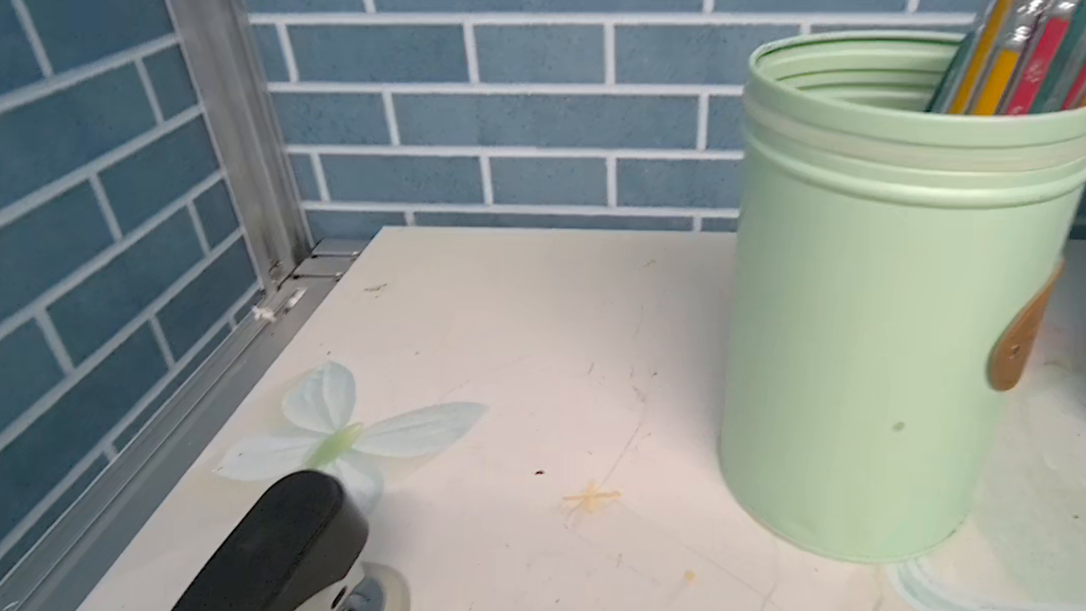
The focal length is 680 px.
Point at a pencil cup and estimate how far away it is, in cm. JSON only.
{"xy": [908, 213], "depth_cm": 18.7}
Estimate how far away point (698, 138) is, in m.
0.47
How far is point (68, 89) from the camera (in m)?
0.35
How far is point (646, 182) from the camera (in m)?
0.48
